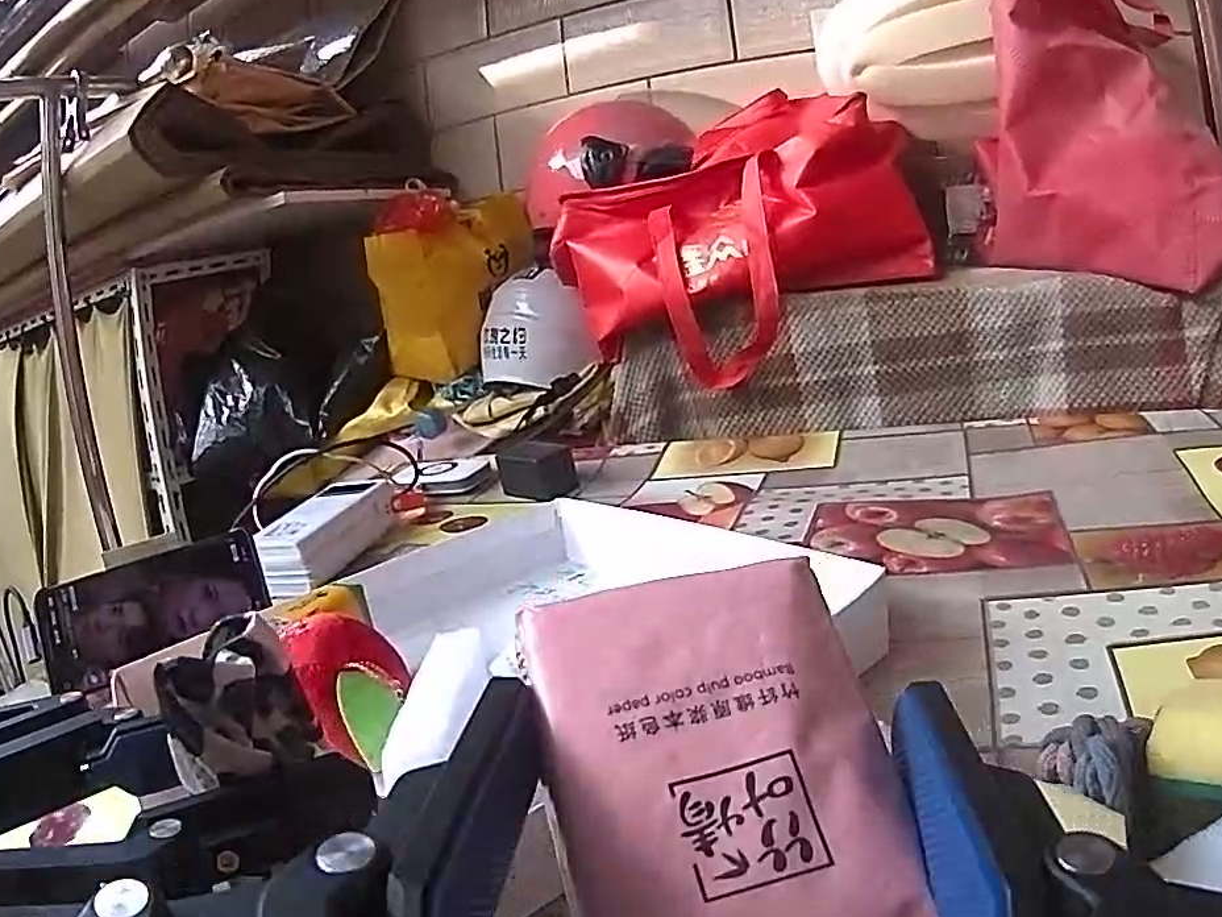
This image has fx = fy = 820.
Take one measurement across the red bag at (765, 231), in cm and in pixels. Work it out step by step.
Actual size ~ 38.0 cm
Endpoints: (589, 323), (899, 162)
Size in pixels = sqrt((899 - 589)**2 + (323 - 162)**2) = 349 px
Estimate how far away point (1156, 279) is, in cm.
65.2
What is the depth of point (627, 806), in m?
0.099
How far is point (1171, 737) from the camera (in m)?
0.210
